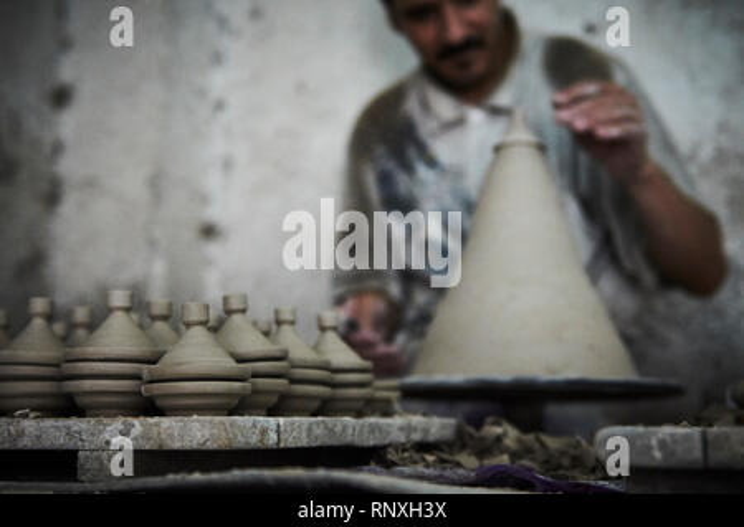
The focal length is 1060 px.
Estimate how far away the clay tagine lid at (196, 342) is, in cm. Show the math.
Edge pixels: (144, 375), (248, 375)
Actual size ~ 19.8 cm
Size in the image = 248 - 144 = 104 px
Distance from the camera = focal length * actual size / size in the image = 1060 * 19.8 / 104 = 201.8 cm
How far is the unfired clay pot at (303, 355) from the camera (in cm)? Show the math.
Edge pixels: (293, 308), (298, 416)
Actual size ~ 24.5 cm
Size in the image = sqrt((298 - 293)**2 + (416 - 308)**2) = 108 px
Distance from the camera = focal length * actual size / size in the image = 1060 * 24.5 / 108 = 240.5 cm
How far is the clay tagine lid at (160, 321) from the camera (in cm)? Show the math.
Edge pixels: (154, 299), (164, 351)
Actual size ~ 12.2 cm
Size in the image = sqrt((164 - 154)**2 + (351 - 299)**2) = 53 px
Distance from the camera = focal length * actual size / size in the image = 1060 * 12.2 / 53 = 244.0 cm
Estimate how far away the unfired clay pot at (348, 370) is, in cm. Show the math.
Edge pixels: (335, 312), (345, 416)
Actual size ~ 25.8 cm
Size in the image = sqrt((345 - 335)**2 + (416 - 312)**2) = 104 px
Distance from the camera = focal length * actual size / size in the image = 1060 * 25.8 / 104 = 263.0 cm
